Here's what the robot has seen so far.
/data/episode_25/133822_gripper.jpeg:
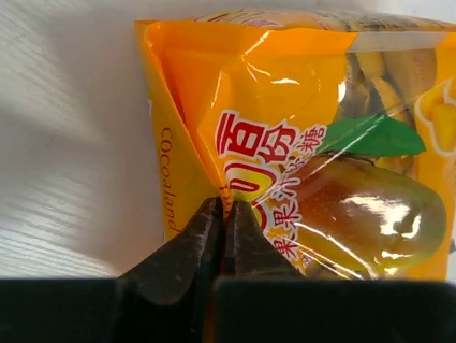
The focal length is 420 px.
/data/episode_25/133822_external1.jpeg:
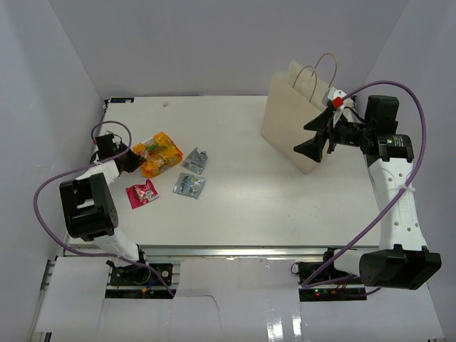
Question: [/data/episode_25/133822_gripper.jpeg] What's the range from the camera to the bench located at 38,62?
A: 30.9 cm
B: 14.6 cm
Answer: B

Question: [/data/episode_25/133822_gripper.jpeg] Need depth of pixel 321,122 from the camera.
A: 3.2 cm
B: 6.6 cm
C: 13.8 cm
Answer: C

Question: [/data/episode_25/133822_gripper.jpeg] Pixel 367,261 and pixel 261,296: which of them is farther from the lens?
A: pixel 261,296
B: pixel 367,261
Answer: B

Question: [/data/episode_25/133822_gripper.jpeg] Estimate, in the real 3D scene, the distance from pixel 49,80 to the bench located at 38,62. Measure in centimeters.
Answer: 0.7 cm

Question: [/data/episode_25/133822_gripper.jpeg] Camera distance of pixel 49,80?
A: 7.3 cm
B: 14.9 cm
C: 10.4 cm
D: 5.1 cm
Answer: B

